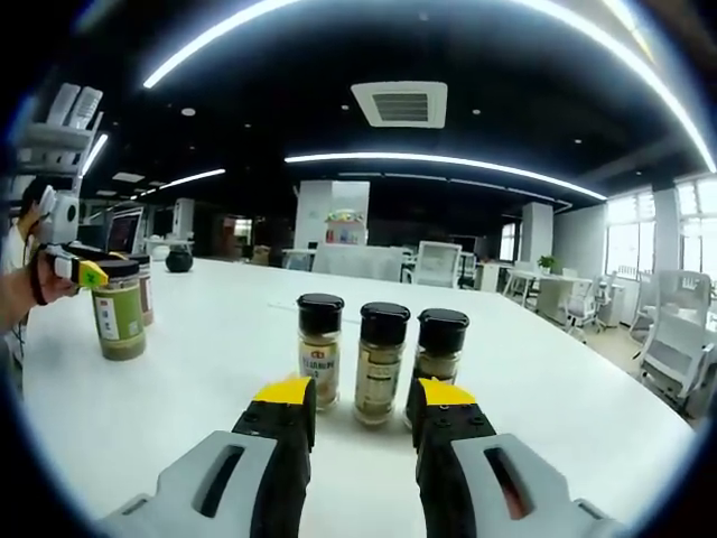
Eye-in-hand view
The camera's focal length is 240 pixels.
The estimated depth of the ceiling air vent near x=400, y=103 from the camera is 6.8 ft.
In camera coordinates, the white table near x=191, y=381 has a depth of 0.6 ft.
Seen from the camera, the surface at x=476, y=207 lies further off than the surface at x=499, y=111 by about 10.6 ft.
